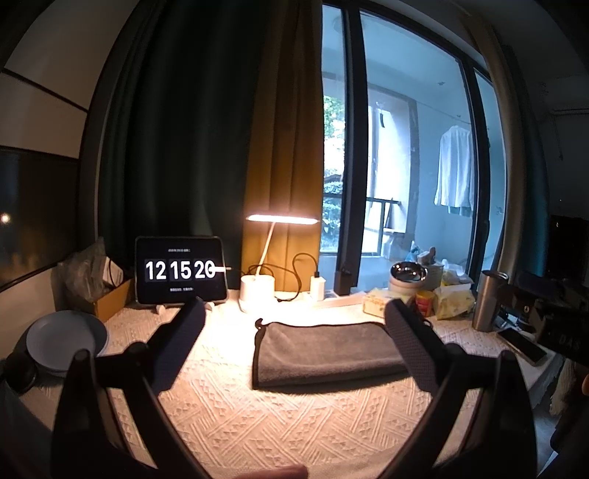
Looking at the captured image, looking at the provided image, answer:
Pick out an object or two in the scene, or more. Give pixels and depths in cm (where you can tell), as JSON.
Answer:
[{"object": "lit desk lamp", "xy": [258, 291], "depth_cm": 58.5}, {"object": "plate", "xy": [66, 341]}, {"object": "cream woven tablecloth", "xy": [258, 424], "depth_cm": 22.0}, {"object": "grey towel", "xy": [324, 352], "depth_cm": 38.9}, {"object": "tablet clock", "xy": [180, 271], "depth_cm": 53.2}]

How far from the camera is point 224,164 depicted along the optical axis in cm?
58.9

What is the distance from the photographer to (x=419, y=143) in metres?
2.11

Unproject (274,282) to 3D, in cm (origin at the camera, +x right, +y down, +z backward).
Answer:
(-5.5, 13.2, -67.2)

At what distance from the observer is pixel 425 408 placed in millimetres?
226

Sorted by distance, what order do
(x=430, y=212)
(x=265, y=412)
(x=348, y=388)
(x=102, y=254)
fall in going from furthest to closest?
(x=430, y=212), (x=102, y=254), (x=348, y=388), (x=265, y=412)

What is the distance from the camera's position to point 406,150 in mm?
2211

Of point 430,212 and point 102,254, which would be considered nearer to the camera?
point 102,254

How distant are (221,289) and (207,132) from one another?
16.57 inches

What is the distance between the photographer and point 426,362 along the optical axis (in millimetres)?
65

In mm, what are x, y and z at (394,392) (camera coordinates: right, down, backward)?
(165, 251, -276)

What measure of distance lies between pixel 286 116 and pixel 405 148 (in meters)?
2.23

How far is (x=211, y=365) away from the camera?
32.8 cm

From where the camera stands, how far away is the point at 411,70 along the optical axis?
1560 mm

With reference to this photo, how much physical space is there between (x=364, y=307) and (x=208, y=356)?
0.41m

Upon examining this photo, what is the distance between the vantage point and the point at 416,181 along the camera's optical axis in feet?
7.27

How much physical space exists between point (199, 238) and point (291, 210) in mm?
267

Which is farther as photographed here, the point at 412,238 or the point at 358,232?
the point at 412,238
